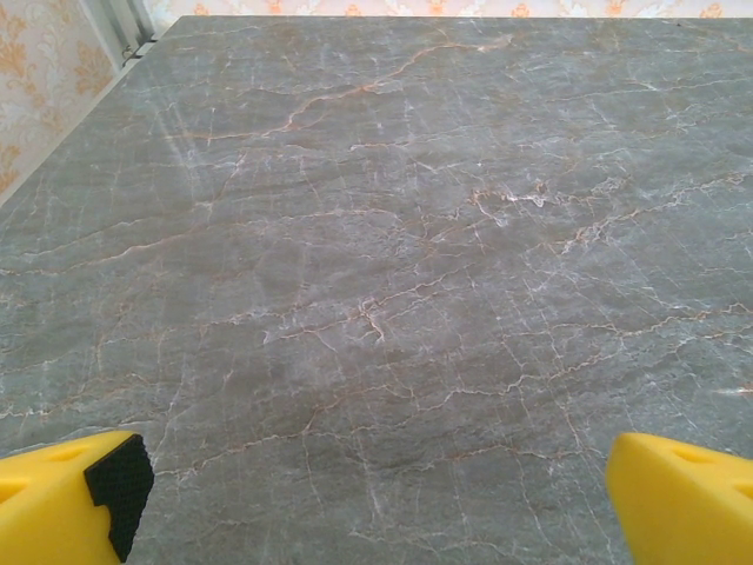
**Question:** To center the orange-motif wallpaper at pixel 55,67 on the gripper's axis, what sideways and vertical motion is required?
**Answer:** You'd move 264 mm to the left and 68 mm up.

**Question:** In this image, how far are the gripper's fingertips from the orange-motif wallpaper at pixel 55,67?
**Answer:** Distance is 437 mm.

